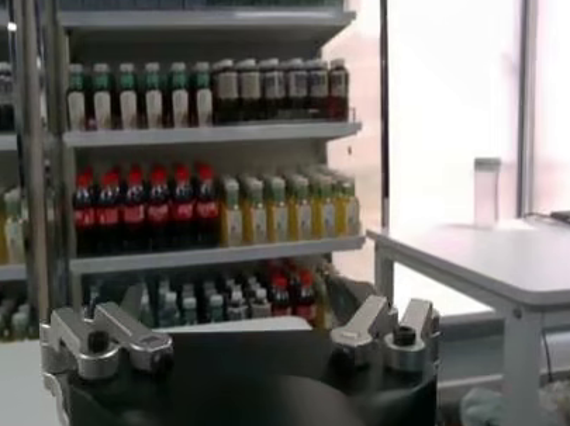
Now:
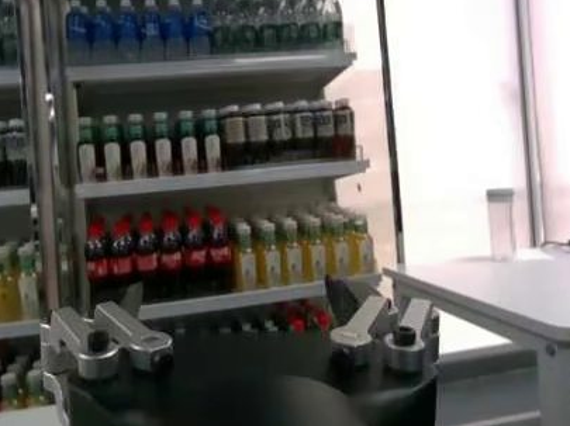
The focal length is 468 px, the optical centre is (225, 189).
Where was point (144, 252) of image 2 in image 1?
[131, 203]
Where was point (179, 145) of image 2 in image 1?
[170, 98]
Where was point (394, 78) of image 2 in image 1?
[392, 40]
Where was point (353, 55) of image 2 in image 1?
[353, 14]
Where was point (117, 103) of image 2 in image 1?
[109, 51]
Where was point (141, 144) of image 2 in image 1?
[132, 94]
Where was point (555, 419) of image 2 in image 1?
[516, 380]
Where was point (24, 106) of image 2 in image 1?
[12, 49]
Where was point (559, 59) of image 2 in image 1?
[563, 32]
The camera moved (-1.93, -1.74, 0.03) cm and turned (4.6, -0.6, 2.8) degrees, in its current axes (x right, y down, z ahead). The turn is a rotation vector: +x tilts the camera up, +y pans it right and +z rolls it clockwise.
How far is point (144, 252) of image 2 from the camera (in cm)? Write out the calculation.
Same point in image 1: (131, 203)
Lens distortion: small
With the camera's turn undone = (131, 203) rotated by (-4.6, 0.6, -2.8) degrees = (137, 245)
Disparity in x = 137 - 144 = -7 px, too small to triangulate
Depth by eye ≈ 132.5 cm
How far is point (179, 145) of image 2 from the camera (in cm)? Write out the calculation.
Same point in image 1: (170, 98)
Lens distortion: small
With the camera's turn undone = (170, 98) rotated by (-4.6, 0.6, -2.8) degrees = (172, 139)
Disparity in x = 172 - 179 = -7 px, too small to triangulate
Depth by eye ≈ 137.6 cm
